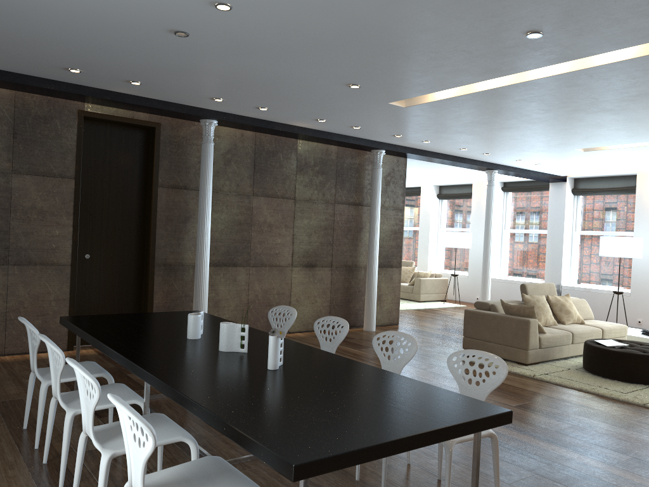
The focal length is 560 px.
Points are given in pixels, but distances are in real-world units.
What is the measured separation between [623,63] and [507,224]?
9.33 m

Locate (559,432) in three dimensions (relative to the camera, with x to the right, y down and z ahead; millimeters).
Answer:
(1879, 1514, 4498)

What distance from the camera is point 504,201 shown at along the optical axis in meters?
13.6

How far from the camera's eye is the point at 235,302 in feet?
25.7

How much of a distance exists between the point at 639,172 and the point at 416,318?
5145mm

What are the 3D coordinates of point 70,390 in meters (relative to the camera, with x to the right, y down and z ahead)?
(-2.26, 1.31, 5.01)

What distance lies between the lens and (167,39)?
4.51 meters

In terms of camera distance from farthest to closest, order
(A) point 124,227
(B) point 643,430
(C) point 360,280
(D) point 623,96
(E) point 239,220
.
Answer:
(C) point 360,280, (E) point 239,220, (A) point 124,227, (D) point 623,96, (B) point 643,430

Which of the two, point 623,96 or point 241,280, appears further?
point 241,280

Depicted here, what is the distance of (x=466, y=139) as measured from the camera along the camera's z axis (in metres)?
8.21

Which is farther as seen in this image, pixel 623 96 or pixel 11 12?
pixel 623 96

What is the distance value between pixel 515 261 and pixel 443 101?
27.0ft

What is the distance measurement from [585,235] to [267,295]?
754 centimetres

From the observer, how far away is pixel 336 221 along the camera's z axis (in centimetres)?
887

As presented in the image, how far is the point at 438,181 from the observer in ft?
46.1

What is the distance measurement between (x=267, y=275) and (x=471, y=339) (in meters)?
2.97

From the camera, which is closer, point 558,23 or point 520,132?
point 558,23

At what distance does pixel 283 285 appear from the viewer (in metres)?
8.31

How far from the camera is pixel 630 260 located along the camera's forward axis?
11252 millimetres

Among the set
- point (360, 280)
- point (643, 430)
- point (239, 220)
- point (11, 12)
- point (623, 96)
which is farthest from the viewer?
point (360, 280)

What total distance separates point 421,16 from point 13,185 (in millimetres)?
4768

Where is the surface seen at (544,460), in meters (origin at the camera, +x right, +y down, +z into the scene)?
(1.52, 1.50, 3.90)

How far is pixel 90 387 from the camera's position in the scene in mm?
2699
